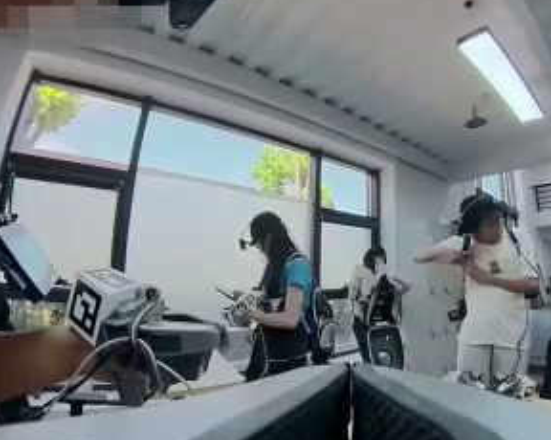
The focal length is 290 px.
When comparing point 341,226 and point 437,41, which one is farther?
point 341,226

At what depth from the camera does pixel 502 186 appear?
15.075ft

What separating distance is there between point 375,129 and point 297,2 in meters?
1.697

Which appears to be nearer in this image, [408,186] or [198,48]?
[198,48]

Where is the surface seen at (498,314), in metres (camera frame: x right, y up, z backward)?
(1.048, -0.474, -1.082)

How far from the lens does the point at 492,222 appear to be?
3.690 ft

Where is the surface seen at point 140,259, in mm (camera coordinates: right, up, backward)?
(-995, -281, -2129)

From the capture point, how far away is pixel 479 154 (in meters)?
3.109

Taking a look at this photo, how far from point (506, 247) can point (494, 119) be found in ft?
6.699

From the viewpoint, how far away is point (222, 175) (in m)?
2.503

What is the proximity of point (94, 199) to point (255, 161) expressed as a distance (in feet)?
4.378

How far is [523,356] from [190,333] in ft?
5.162

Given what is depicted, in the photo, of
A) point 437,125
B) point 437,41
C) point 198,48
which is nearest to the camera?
point 437,41

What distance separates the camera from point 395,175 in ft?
10.178

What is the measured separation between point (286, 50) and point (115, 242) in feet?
6.035

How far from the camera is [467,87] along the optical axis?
77.62 inches

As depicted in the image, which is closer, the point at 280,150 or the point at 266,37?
the point at 266,37

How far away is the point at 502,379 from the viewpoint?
2.638 feet

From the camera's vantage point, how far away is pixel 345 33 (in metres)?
1.736

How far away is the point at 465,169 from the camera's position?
3.305 m

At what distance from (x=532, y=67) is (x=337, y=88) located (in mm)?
1667

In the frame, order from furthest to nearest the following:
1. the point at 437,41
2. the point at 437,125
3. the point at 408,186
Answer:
the point at 408,186
the point at 437,125
the point at 437,41

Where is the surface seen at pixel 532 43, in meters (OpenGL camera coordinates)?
(1.492, 1.124, -1.140)
